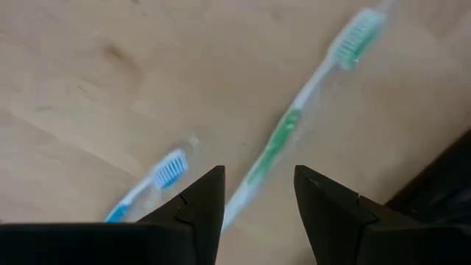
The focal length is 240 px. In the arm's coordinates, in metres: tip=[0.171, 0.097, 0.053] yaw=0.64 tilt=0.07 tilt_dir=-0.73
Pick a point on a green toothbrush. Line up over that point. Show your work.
Green toothbrush: at (278, 138)
Where the gripper would land: (250, 122)
Offset right in the picture ≈ 0.020 m
Offset up in the picture ≈ -0.011 m
Picture right, in the arm's axes = (cos(yaw), sin(yaw)) = (cos(0.64), sin(0.64)) = (0.802, 0.597)
Picture up, in the arm's axes = (-sin(yaw), cos(yaw)) = (-0.597, 0.802)
Move = offset right × picture right + offset up × picture up = 0.020 × (0.802, 0.597) + (-0.011) × (-0.597, 0.802) = (0.023, 0.003) m
New position = tip + move = (0.171, 0.097) + (0.023, 0.003) = (0.194, 0.100) m
Distance to move = √(0.023² + 0.003²) = 0.023 m
Lined up before the move (within 0.02 m)? 0.023 ≥ 0.02, so no
